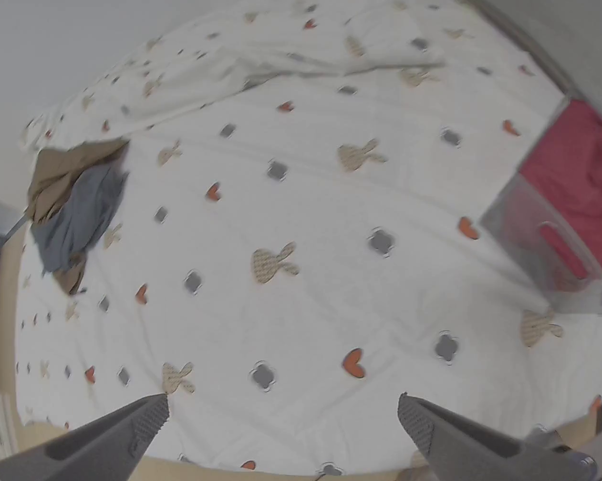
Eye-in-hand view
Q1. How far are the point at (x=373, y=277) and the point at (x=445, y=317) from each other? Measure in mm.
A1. 126 mm

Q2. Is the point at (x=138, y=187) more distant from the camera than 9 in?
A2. yes

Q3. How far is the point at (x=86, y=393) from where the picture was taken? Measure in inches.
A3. 16 in

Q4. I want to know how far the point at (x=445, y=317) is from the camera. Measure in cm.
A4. 33 cm

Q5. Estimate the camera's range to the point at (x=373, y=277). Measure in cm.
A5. 38 cm

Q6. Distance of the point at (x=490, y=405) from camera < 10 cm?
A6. no

